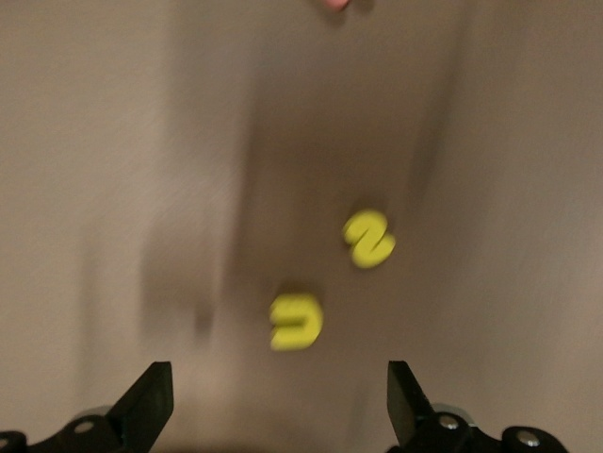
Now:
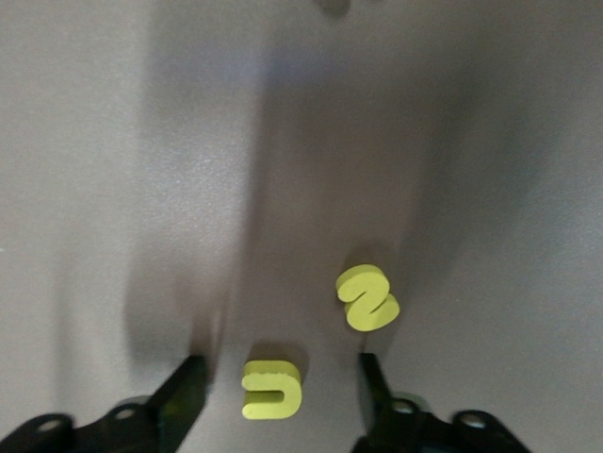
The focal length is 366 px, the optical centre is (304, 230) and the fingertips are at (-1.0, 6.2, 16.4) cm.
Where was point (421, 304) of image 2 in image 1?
[413, 240]
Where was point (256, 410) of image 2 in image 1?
[282, 339]
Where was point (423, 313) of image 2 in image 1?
[413, 248]
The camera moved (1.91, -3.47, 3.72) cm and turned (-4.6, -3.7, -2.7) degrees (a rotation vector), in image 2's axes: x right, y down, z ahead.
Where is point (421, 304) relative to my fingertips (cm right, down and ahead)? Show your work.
Same point in image 1: (413, 240)
Lens distortion: small
Corrected for the turn = (413, 240) rotated by (4.6, 3.7, 2.7) degrees = (439, 216)
Shift in y = 216 - 304 = -88 px
Pixels from centre = 216 - 230 = -14 px
Depth = (focal length · move down - pixels from centre · move ahead) / shift = (366 · (-3.47) - (-14) · 3.72) / (-88) = (-1270.02 - (-52.08)) / (-88) = -1217.94 / (-88) = 13.8 cm
Right of the camera = (x - centre x) · depth / focal length = (421 - 304) · 13.8 / 366 = 4.4 cm
Down from the camera = (y - centre y) · depth / focal length = (304 - 230) · 13.8 / 366 = 2.8 cm
Offset = (right, down, depth) - fingertips = (4.4, 2.8, 13.8) - (-1.0, 6.2, 16.4) = (5.4, -3.4, -2.6) cm
Between the fingers? no
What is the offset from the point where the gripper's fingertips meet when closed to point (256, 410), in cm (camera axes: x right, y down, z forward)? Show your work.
Same point in image 1: (282, 339)
Lens distortion: small
Corrected for the turn = (282, 339) rotated by (4.6, 3.7, 2.7) degrees = (302, 307)
Shift in y = 307 - 410 = -103 px
Pixels from centre = 307 - 230 = 77 px
Depth = (focal length · move down - pixels from centre · move ahead) / shift = (366 · (-3.47) - 77 · 3.72) / (-103) = (-1270.02 - 286.44) / (-103) = -1556.46 / (-103) = 15.1 cm
Right of the camera = (x - centre x) · depth / focal length = (256 - 304) · 15.1 / 366 = -2.0 cm
Down from the camera = (y - centre y) · depth / focal length = (410 - 230) · 15.1 / 366 = 7.4 cm
Offset = (right, down, depth) - fingertips = (-2.0, 7.4, 15.1) - (-1.0, 6.2, 16.4) = (-1.0, 1.2, -1.3) cm
Between the fingers? maybe
